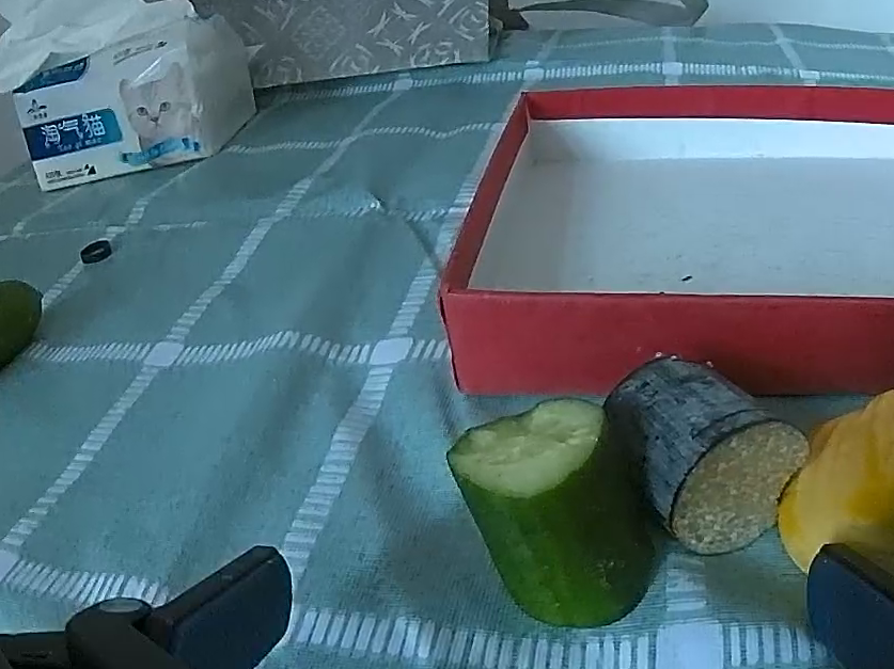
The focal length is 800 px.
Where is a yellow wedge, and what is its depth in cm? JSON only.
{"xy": [876, 496], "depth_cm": 15.1}
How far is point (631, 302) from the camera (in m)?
0.201
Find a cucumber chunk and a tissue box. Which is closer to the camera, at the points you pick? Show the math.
Cucumber chunk: at (561, 518), depth ~ 14.7 cm
Tissue box: at (128, 112), depth ~ 40.5 cm
Depths: 14.7 < 40.5
Closer: cucumber chunk
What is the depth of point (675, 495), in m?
0.160
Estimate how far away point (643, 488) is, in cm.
16.9
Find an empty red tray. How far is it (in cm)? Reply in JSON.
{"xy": [881, 336], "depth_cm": 19.8}
